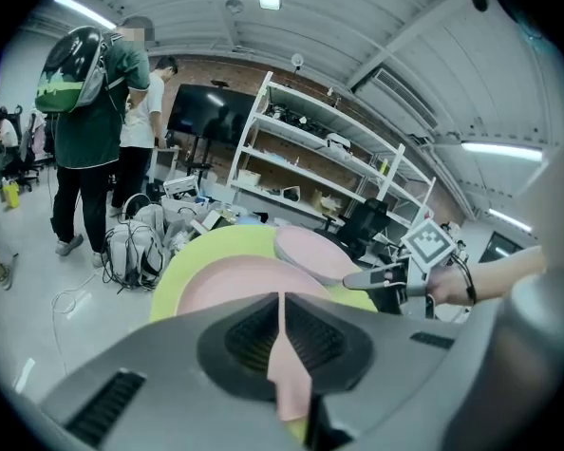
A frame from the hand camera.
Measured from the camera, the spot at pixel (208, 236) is 0.320 meters away.
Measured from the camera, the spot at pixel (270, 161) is 2.177 meters away.
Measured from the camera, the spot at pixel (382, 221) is 1.462 meters away.
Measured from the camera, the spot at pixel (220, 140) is 1.622 meters away.
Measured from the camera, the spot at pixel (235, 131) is 1.588 meters away.
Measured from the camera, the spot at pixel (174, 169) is 1.974 meters away.
